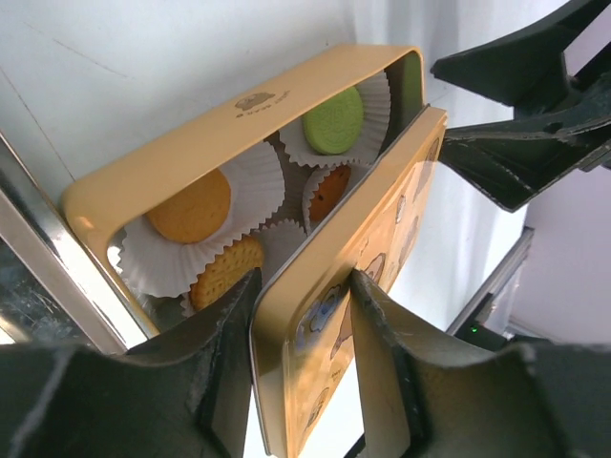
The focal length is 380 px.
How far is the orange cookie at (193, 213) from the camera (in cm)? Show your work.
Actual size ≈ 4.2 cm
Edges: (162, 234), (230, 190)
Size in the image = sqrt((230 - 162)^2 + (234 - 190)^2) = 81 px
Distance = focal length * actual size / size in the image = 380 * 4.2 / 81 = 19.7 cm
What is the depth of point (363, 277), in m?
0.131
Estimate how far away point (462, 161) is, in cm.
25.7
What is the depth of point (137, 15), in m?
0.144
